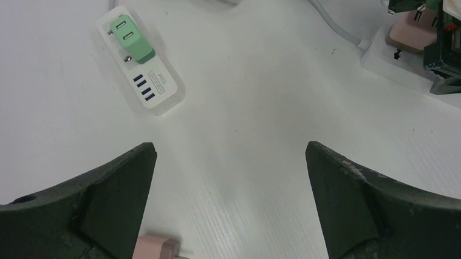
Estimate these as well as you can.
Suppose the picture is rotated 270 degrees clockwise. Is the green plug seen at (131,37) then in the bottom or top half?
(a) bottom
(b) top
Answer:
(a) bottom
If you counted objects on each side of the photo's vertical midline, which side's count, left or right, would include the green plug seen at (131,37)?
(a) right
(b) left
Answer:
(b) left
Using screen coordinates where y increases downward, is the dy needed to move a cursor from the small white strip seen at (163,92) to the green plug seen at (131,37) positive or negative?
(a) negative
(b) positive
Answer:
(a) negative
